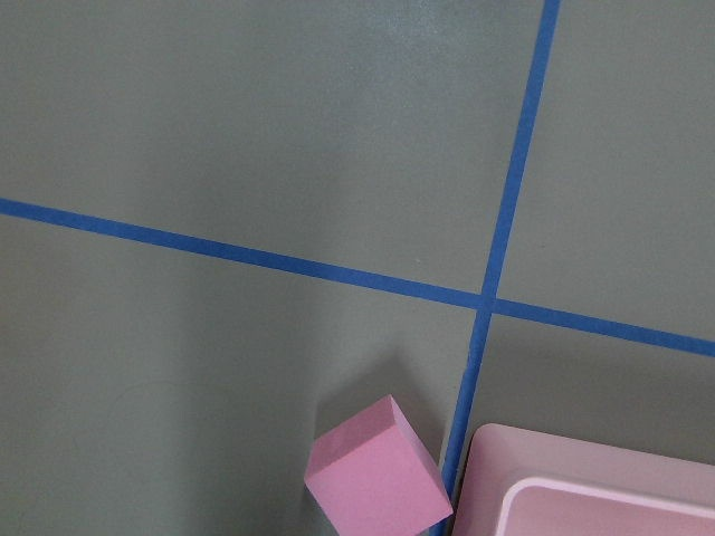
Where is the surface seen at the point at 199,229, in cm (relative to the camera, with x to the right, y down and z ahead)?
(-10.4, -2.4, 33.8)

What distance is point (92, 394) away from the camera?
13.58 inches

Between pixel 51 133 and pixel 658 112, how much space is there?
0.394 meters

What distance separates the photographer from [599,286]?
337 millimetres

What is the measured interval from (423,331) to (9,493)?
0.303 metres

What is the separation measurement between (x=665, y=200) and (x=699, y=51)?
0.097 m

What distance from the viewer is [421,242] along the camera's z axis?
337mm

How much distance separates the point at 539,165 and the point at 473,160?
0.140 ft

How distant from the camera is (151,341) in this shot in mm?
342

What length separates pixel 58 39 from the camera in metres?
0.333

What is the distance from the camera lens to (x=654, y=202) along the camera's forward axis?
0.334m

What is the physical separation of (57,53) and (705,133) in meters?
0.423

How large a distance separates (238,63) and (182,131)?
5.7 centimetres

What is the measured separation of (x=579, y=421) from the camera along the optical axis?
342 millimetres

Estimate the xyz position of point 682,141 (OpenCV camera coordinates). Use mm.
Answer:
(209, -81, 331)

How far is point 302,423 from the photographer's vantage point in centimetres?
34.4

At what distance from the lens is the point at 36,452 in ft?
1.140

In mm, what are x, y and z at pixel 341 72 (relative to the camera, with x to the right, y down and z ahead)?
(-11, -125, 332)
